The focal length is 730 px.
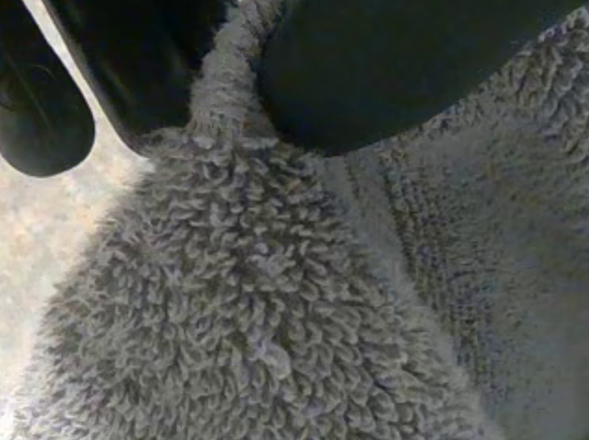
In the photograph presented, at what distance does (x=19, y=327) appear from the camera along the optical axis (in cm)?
67.7

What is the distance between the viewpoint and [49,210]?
0.67m

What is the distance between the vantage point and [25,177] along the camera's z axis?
2.167 ft

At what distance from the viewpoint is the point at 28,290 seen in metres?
0.68
